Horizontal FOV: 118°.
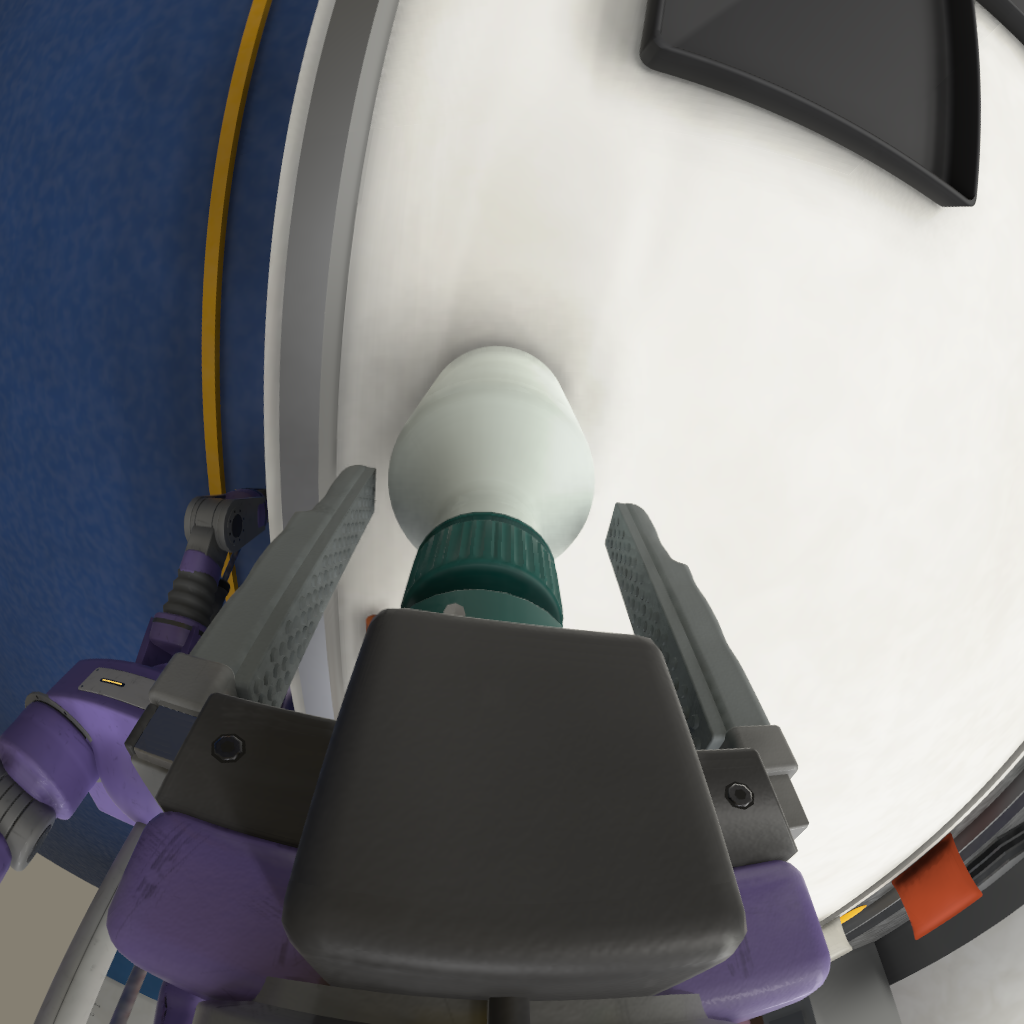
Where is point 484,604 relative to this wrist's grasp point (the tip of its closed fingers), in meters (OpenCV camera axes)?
(0.002, 0.016, -0.095)

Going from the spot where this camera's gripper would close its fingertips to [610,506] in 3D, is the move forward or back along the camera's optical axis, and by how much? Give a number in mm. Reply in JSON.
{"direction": "forward", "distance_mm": 92}

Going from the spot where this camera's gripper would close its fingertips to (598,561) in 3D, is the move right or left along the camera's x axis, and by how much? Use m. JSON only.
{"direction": "right", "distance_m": 0.055}

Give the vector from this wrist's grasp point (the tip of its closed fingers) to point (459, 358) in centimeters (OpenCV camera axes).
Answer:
(-1.7, -6.5, 4.1)

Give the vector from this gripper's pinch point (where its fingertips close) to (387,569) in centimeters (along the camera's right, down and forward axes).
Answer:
(-6.5, 3.5, 10.8)

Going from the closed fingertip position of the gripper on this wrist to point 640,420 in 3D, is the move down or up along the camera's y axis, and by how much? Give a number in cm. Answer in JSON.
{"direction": "up", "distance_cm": 4.4}

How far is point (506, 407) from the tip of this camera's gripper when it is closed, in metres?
0.04

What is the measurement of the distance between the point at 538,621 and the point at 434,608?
1.6 cm

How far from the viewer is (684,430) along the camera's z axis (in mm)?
242

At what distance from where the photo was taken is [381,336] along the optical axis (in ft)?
0.72

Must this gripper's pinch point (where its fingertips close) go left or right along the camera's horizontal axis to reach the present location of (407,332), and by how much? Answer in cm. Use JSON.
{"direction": "left", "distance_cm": 4.3}

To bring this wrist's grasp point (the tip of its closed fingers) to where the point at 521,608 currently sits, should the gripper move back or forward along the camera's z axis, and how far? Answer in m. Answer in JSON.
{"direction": "back", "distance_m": 0.093}

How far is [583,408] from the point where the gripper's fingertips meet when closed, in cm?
9.3

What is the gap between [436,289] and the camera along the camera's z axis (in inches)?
8.30

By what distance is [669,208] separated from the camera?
193 mm

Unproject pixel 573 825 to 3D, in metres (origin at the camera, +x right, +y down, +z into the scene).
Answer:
(0.004, 0.022, 0.030)

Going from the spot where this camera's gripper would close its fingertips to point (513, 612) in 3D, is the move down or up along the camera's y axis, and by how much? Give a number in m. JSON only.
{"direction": "down", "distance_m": 0.017}

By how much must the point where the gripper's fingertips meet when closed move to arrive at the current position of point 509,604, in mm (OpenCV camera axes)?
(6, 16, -93)
